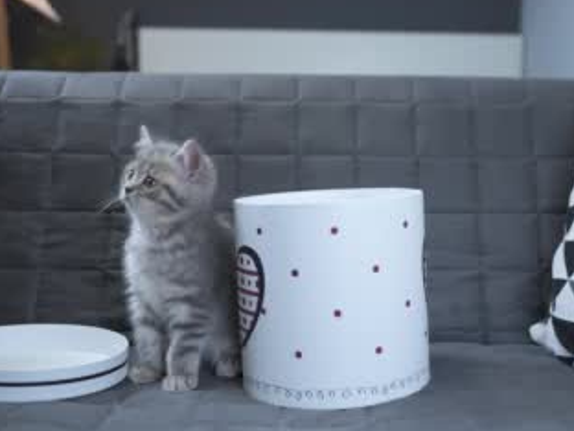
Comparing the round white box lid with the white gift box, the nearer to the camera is the white gift box.
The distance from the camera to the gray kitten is 70 cm.
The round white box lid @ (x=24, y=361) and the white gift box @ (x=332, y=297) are 32 cm apart.
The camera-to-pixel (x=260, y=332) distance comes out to 62 cm.
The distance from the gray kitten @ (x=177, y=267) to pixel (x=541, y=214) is 40 cm.
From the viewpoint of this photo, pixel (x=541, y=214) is 83 cm away.
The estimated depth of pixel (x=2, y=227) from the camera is 81 cm.
